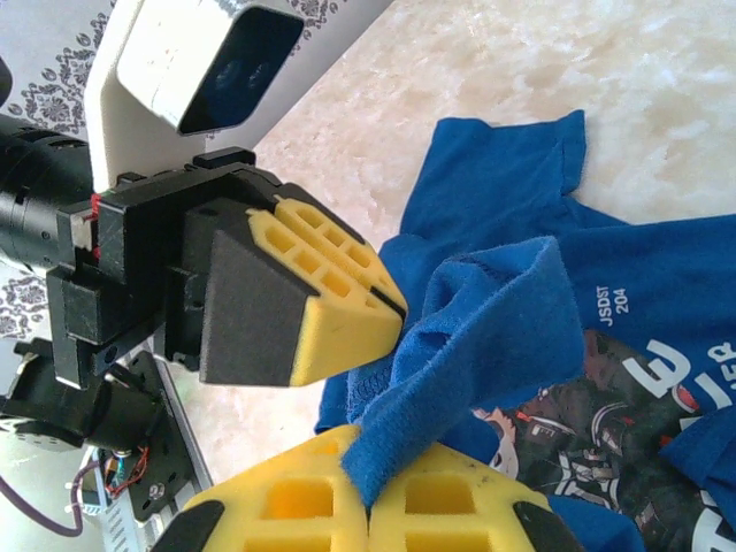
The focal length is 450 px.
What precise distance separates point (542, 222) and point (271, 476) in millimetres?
322

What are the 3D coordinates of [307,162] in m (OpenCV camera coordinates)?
(-0.079, -0.154, 0.589)

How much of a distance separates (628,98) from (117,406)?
1.794ft

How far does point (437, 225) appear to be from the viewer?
0.41 metres

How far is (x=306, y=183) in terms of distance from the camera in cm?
56.7

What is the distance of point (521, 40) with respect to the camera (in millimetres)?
494

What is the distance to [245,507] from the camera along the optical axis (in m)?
0.06

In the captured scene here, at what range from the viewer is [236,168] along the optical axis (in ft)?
0.57

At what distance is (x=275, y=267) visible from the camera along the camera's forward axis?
0.444 feet

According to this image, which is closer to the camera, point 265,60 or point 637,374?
point 265,60

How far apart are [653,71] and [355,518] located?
0.46m

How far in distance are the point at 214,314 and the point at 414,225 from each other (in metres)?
0.30

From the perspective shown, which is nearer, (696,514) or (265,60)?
(265,60)

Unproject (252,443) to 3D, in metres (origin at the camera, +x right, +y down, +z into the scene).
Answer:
(-0.105, 0.147, 0.407)

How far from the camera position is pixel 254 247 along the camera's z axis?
13.6 cm

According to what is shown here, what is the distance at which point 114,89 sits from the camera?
0.13m

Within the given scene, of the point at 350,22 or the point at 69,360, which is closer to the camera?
the point at 69,360

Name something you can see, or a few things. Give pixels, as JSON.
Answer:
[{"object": "shirt", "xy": [496, 334]}]
